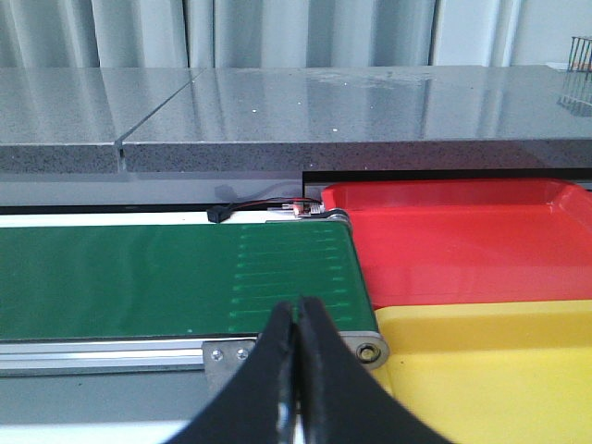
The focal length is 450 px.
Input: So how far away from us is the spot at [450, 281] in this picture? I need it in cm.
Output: 44.5 centimeters
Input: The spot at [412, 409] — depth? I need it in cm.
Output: 31.3 centimeters
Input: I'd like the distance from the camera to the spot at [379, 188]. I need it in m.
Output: 0.582 meters
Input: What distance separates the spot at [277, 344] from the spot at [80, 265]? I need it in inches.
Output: 12.2 inches
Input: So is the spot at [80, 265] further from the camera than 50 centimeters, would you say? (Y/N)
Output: N
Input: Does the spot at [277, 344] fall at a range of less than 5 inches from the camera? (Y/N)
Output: Y
